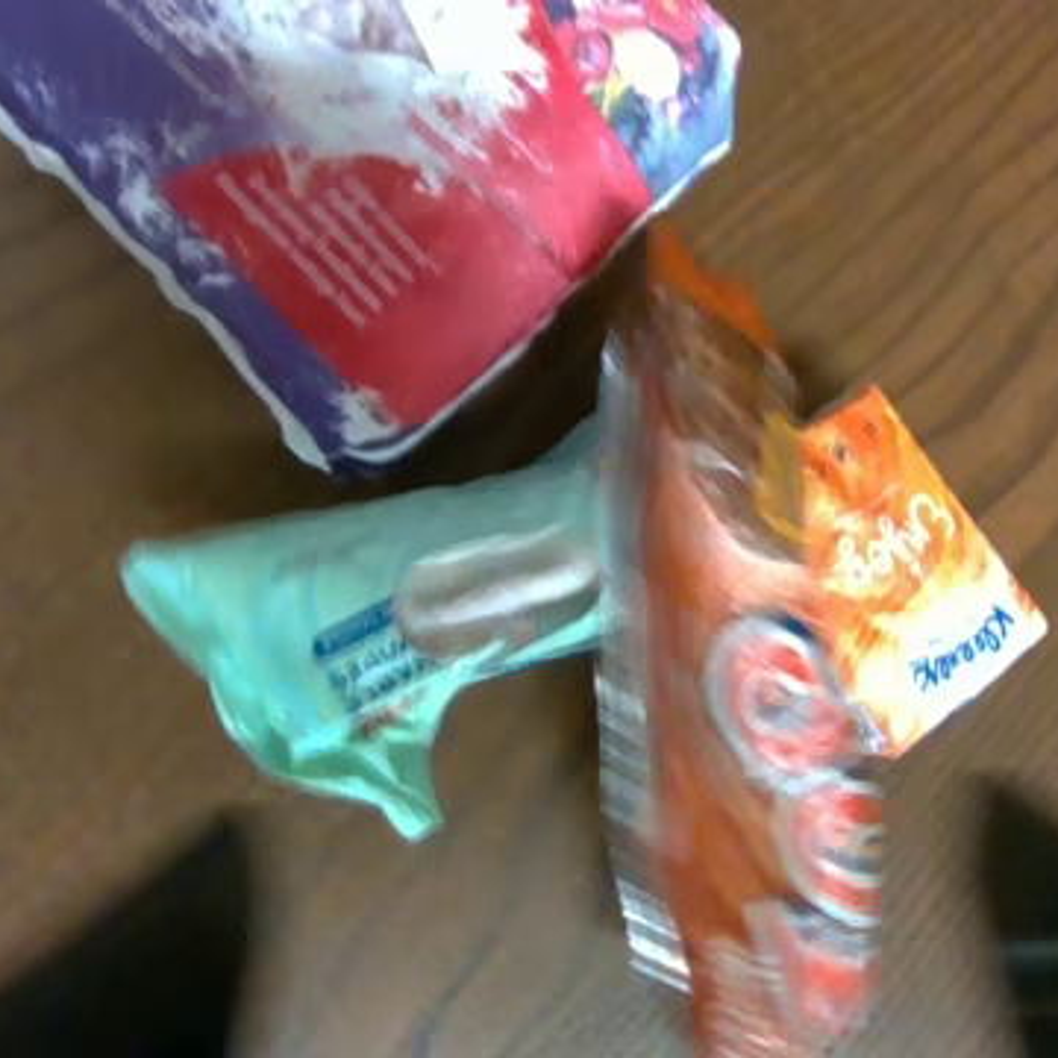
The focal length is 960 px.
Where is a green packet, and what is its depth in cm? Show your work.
Location: (342, 612)
Edge pixels: (219, 707), (601, 603)
Apparent size = √((601 − 219)² + (707 − 603)²) = 396 px
Real size ≈ 7.9 cm
Depth = focal length × real size ÷ apparent size = 960 × 7.9 ÷ 396 = 19.2 cm
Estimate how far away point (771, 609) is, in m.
0.185
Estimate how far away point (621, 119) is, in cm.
19.6
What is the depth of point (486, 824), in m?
0.226
